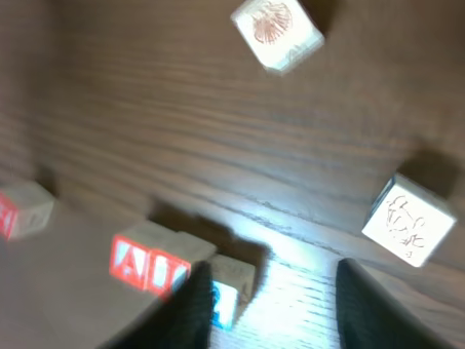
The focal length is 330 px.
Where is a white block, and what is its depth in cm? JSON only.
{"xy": [283, 37], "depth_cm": 15.8}
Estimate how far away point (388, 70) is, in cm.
17.2
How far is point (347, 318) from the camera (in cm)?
8.0
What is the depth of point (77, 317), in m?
0.28
